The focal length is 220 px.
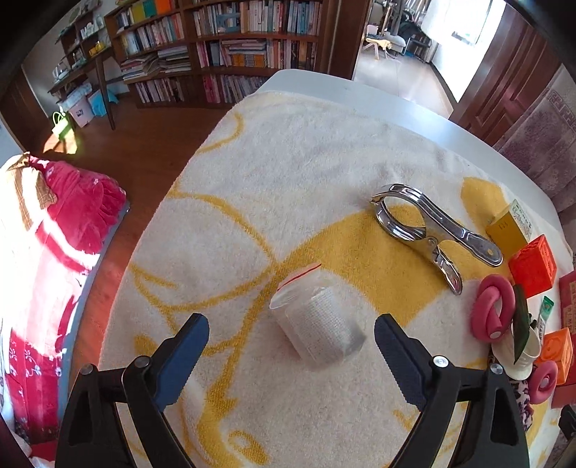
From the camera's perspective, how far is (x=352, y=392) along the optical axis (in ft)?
0.396

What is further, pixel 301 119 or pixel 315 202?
pixel 301 119

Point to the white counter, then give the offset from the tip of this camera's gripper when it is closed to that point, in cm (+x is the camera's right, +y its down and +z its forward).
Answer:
(412, 107), offset (21.2, -29.1, 15.4)

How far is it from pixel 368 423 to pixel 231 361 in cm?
10.3

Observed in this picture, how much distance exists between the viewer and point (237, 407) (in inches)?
4.45

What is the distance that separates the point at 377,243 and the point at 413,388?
118 mm

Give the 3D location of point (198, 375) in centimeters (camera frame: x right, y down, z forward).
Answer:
(-6.1, 7.9, 11.9)

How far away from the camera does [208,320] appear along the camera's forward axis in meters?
0.134

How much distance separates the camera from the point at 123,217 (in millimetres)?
875

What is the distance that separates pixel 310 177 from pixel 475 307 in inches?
7.37

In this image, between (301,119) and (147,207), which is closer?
(301,119)

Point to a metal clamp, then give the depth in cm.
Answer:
(432, 230), 13.8 cm

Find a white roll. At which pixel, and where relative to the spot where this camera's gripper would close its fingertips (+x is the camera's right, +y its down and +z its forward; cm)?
(317, 324), offset (1.5, 0.6, -0.8)

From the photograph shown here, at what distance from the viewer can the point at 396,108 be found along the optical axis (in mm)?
272

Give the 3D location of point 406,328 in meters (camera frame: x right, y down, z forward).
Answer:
(0.083, 0.055, 0.140)

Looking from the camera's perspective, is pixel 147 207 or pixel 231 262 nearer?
pixel 231 262

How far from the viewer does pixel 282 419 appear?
0.112m

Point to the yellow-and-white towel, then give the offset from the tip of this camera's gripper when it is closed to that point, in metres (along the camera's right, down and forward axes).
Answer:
(288, 172), offset (-0.003, -0.105, 0.055)

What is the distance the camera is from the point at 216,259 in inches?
5.94

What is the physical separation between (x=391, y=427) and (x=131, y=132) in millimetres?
1966

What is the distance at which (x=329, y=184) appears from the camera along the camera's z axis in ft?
0.602
